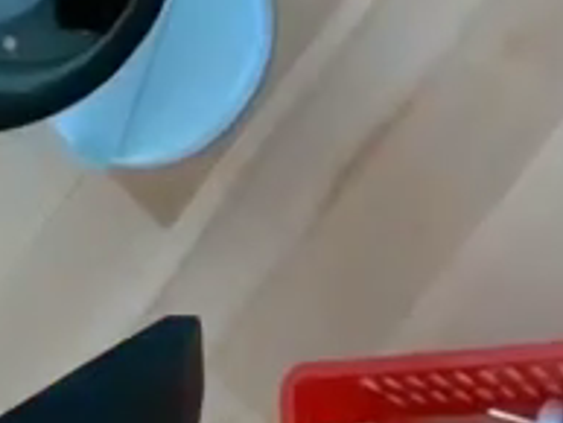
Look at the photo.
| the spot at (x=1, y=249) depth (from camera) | 395 millimetres |
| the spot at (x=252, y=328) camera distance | 341 millimetres |
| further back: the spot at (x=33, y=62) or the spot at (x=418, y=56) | the spot at (x=418, y=56) |
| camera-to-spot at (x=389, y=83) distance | 336 millimetres |
